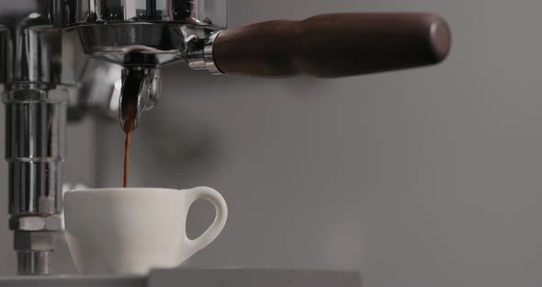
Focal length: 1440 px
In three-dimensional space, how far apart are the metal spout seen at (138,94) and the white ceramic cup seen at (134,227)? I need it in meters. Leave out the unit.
0.073
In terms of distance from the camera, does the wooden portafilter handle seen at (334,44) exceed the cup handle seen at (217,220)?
no
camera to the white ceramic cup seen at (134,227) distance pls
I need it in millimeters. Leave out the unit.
762
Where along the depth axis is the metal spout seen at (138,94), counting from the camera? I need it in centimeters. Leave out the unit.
78.0
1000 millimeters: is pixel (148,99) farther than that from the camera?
no
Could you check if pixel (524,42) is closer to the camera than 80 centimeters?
no
